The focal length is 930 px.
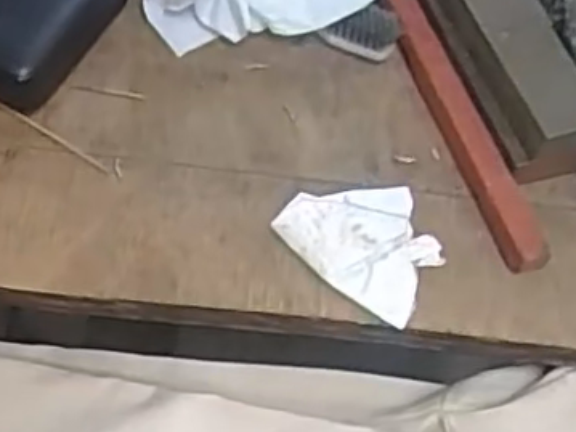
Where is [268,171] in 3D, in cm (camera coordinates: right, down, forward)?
(-0.7, -1.6, 33.1)

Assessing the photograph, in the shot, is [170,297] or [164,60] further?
[164,60]

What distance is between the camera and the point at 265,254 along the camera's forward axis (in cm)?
31.6

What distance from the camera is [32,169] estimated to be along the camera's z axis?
0.32 meters

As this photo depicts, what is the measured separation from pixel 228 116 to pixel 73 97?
0.190ft

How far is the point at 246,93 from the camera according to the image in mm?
346

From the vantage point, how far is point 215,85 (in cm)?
34.7

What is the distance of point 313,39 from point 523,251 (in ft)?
0.36

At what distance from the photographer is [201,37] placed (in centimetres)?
35.7

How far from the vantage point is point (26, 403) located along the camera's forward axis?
0.31 meters

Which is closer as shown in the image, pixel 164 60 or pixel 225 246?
pixel 225 246

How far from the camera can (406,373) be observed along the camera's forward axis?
0.34 m

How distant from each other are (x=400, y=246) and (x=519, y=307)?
0.142ft

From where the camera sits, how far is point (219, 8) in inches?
13.93

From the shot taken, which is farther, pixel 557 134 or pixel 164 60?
pixel 164 60

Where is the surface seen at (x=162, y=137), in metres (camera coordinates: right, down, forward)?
(-0.045, -0.028, 0.332)

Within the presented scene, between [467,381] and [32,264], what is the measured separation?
0.505 ft

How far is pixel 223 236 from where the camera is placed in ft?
1.04

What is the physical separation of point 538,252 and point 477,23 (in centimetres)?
8.3

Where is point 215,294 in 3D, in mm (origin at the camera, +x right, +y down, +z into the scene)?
(-24, 26, 305)

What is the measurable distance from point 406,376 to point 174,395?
0.275 ft
